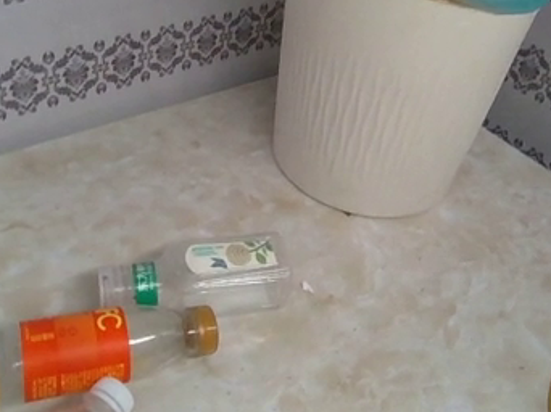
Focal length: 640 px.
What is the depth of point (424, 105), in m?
0.585
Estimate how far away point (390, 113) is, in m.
0.595
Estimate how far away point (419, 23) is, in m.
0.530
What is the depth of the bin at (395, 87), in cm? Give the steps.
Real span ≈ 22.6 cm
Edge pixels: (282, 34), (514, 57)
Span in pixels = √((514 − 282)² + (57 − 34)²) = 233 px
Distance = focal length × real span ÷ span in pixels = 640 × 22.6 ÷ 233 = 62.1 cm
